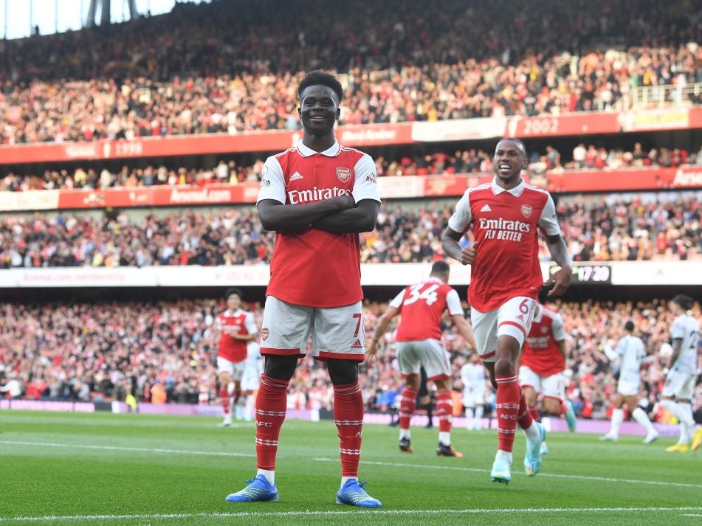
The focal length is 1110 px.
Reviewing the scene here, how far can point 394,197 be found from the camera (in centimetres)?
4393

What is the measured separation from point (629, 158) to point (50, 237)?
2457 cm

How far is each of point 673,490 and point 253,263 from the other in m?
34.4

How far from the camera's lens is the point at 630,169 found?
131ft

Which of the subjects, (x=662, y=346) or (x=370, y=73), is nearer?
(x=662, y=346)

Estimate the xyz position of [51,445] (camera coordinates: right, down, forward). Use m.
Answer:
(-3.68, 2.25, 13.62)

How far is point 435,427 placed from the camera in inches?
1097

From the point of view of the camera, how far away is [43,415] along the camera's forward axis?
2815cm

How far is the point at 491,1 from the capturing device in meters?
46.9

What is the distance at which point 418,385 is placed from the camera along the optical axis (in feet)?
49.3

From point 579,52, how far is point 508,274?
115ft

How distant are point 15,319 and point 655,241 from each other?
86.2 feet

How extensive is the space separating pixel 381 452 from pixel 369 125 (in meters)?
30.7

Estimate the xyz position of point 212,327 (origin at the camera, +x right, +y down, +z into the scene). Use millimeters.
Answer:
(-5215, 2413, 41765)

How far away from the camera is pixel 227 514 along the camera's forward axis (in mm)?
6031

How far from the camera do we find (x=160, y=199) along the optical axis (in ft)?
158

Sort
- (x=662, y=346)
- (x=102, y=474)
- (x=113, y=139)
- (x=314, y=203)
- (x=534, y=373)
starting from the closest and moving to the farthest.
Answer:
(x=314, y=203)
(x=102, y=474)
(x=534, y=373)
(x=662, y=346)
(x=113, y=139)

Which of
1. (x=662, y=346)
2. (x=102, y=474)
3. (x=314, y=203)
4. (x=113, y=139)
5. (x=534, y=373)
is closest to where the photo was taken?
(x=314, y=203)

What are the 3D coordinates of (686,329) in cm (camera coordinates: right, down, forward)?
(527, 104, 1753)

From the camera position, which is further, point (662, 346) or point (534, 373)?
point (662, 346)

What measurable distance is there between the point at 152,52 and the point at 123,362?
58.2 feet

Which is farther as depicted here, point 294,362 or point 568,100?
point 568,100

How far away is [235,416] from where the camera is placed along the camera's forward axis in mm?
28873
